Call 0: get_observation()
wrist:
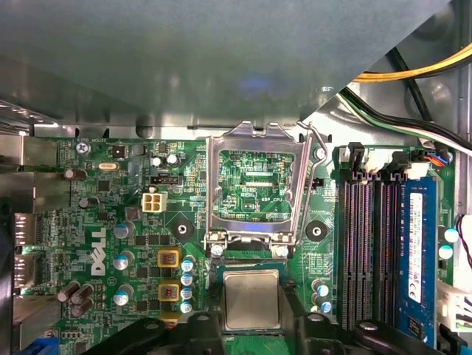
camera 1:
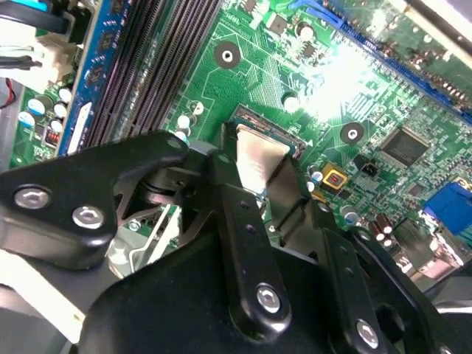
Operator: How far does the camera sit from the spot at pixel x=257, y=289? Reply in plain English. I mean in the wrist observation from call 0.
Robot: The camera is 15.6 centimeters from the spot at pixel x=257, y=289.
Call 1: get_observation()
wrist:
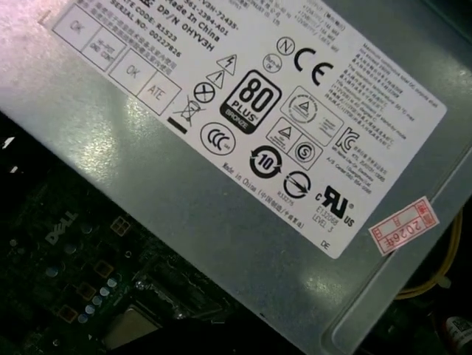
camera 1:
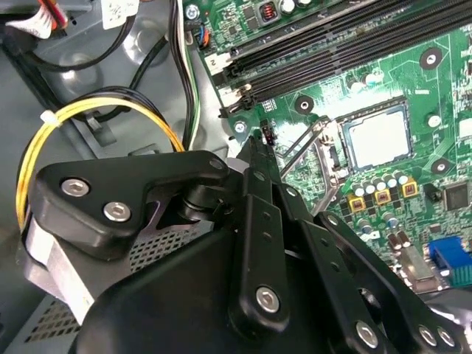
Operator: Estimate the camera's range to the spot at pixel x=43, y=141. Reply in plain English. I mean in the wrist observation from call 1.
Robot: 6.0 centimeters from the camera.
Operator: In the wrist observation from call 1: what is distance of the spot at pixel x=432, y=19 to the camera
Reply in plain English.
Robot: Approximately 6.5 centimeters.
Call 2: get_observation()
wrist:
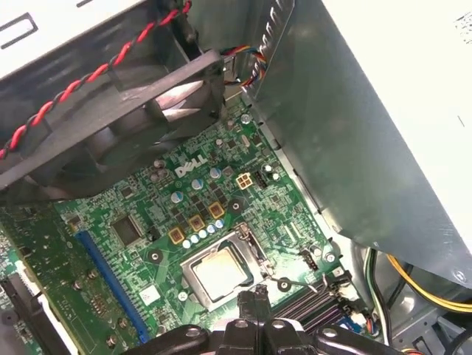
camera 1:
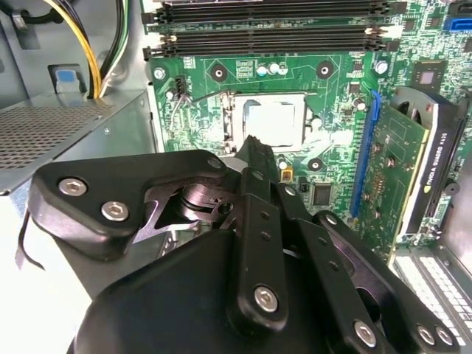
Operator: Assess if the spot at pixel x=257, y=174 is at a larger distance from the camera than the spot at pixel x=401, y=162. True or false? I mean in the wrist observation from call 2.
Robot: True
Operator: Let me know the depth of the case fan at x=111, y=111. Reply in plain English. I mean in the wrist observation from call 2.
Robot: The depth is 9.0 centimeters.
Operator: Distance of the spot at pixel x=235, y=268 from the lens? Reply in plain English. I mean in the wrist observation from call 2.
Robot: Approximately 23.0 centimeters.
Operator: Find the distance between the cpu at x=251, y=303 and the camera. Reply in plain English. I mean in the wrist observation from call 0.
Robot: About 15.6 centimeters from the camera.
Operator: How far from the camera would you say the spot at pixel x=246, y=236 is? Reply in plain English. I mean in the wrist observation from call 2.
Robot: Around 23.4 centimeters.
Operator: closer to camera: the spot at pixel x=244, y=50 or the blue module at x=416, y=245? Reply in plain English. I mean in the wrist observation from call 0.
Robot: The spot at pixel x=244, y=50 is closest.
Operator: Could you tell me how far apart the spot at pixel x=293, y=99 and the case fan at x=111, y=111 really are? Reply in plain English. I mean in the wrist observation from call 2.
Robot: Looks like 10.7 centimeters.
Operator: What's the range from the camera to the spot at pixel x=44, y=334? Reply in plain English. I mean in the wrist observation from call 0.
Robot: Close to 15.8 centimeters.
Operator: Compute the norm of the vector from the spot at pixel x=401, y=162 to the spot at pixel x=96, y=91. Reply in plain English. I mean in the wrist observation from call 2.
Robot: Roughly 10.7 centimeters.
